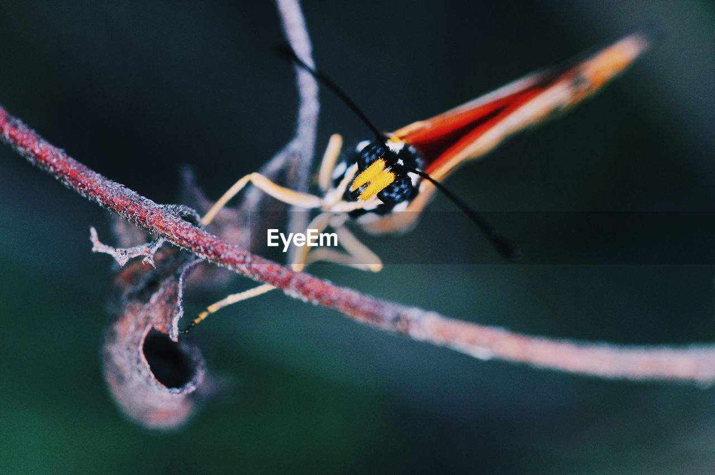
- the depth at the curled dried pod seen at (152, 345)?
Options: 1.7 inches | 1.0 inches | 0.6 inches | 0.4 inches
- 1.0 inches
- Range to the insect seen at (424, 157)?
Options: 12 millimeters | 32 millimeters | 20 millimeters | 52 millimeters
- 32 millimeters
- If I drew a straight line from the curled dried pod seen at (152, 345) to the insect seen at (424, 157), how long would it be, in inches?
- 0.6 inches
